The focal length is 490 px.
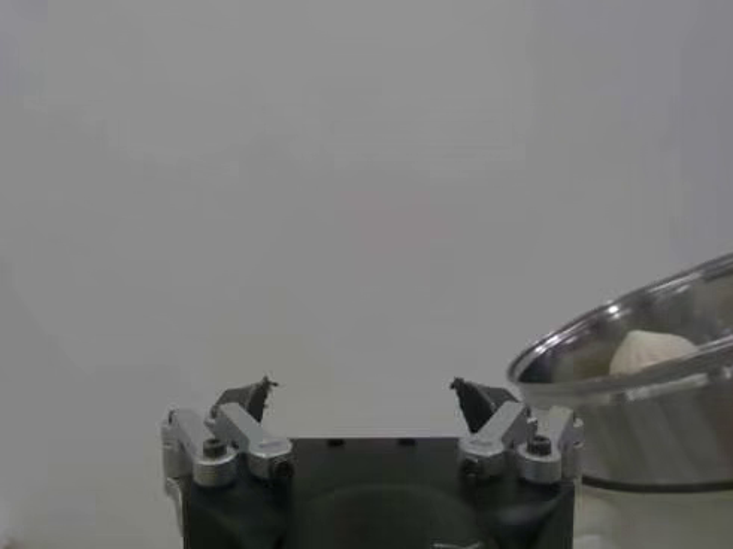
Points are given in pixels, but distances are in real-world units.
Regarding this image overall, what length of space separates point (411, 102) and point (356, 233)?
7.87 inches

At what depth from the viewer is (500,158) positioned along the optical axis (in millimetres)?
693

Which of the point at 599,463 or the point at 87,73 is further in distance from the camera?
the point at 87,73

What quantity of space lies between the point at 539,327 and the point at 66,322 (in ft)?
2.07

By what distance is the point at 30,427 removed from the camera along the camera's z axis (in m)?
0.61

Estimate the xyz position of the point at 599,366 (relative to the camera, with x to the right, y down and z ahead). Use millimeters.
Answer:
(224, 89, 486)

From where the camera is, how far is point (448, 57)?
0.70m

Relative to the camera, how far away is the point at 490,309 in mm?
673

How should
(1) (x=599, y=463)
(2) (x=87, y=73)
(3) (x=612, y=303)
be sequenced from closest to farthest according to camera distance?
(1) (x=599, y=463) < (3) (x=612, y=303) < (2) (x=87, y=73)

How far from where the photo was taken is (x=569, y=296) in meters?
0.68

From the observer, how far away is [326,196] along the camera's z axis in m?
0.66

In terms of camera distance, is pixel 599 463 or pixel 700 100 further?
pixel 700 100

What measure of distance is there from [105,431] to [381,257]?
431 mm

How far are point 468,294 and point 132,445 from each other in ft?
1.60

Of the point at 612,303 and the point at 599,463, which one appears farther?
the point at 612,303

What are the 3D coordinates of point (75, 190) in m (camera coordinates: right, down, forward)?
(-0.386, -0.112, 0.625)

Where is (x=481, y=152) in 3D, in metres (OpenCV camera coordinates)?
(0.158, -0.168, 0.690)

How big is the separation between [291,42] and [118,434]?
579 mm

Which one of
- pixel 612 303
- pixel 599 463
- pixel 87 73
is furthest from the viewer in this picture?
pixel 87 73

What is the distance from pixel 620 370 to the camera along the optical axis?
446 millimetres

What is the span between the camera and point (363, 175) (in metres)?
0.67

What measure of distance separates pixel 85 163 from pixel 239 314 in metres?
0.29

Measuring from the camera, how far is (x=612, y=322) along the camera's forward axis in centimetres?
49.9
